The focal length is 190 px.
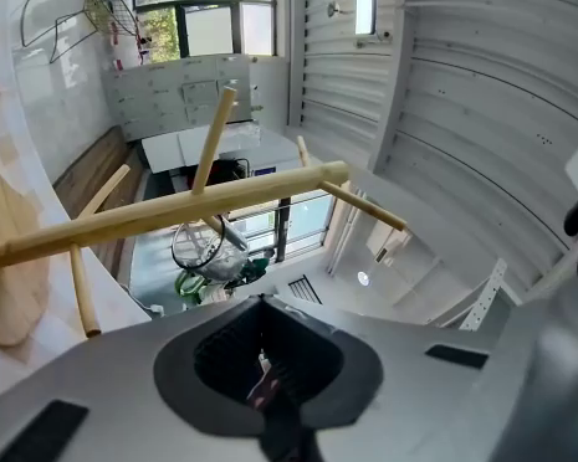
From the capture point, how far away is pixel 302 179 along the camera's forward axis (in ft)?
0.46

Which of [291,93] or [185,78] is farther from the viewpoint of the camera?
[291,93]

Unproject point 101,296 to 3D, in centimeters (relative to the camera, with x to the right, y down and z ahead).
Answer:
(-30.6, 12.5, 21.9)

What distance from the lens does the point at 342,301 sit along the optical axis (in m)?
7.06

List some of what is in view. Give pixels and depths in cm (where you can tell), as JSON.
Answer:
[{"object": "tree", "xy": [179, 211], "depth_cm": 10.6}, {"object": "cup", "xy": [203, 245]}]

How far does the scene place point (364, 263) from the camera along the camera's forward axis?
6.88 m

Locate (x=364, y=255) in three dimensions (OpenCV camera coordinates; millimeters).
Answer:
(2733, 904, 6737)

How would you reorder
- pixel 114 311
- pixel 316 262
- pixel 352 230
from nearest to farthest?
pixel 114 311
pixel 352 230
pixel 316 262

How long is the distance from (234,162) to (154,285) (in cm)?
228.6

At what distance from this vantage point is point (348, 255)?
7603 mm

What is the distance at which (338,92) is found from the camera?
2124 mm

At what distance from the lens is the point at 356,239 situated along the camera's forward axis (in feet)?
22.26

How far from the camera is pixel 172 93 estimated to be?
1610mm

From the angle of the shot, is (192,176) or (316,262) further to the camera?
(316,262)

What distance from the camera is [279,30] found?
79.23 inches

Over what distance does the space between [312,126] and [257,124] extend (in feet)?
3.32

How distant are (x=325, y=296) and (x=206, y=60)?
7627 millimetres

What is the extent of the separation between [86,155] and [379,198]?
2789mm
